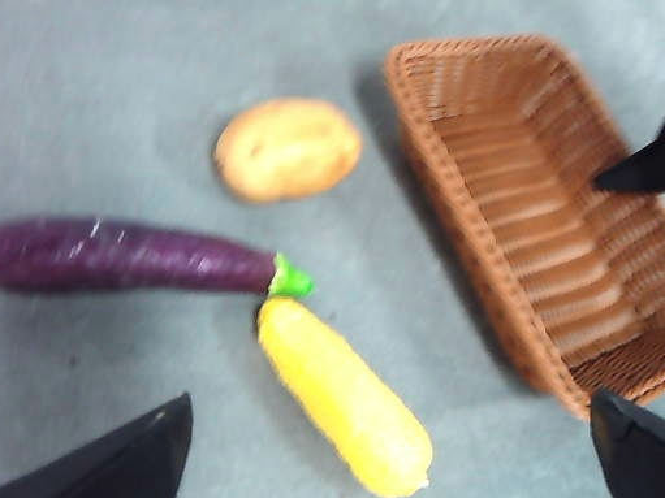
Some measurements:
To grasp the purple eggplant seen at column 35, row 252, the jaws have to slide left.
